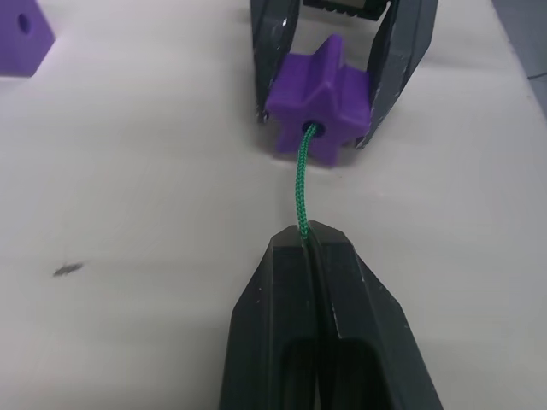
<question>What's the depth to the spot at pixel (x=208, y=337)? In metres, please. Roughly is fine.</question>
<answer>0.08 m</answer>
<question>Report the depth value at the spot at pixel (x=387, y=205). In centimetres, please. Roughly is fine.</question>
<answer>11 cm</answer>
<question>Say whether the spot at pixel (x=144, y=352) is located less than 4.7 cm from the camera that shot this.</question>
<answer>No</answer>
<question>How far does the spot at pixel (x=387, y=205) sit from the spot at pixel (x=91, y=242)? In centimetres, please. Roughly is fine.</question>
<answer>9 cm</answer>
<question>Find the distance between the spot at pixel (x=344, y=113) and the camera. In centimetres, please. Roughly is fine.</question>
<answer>10 cm</answer>
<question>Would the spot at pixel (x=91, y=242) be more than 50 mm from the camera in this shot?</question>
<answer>Yes</answer>
